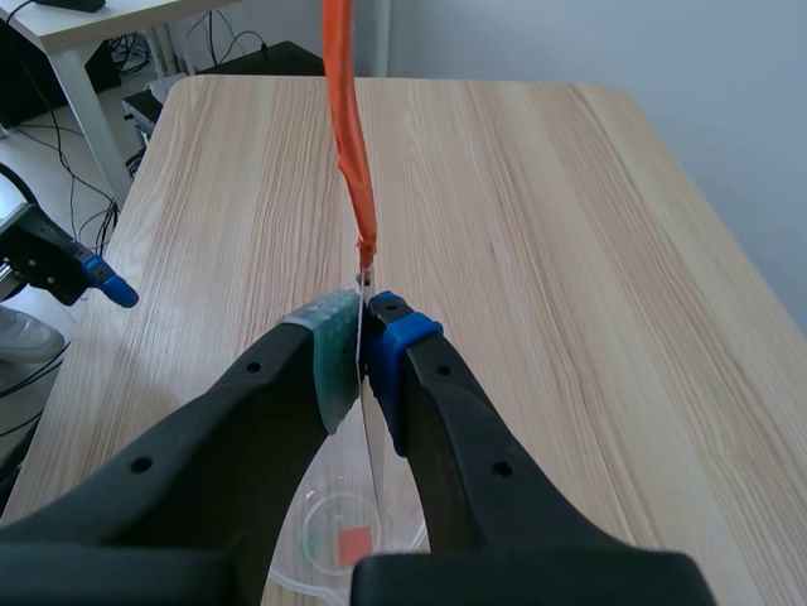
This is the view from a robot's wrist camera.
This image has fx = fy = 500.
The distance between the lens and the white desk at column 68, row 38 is 70.1 cm.
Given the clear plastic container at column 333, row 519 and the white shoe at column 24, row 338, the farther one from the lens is the white shoe.
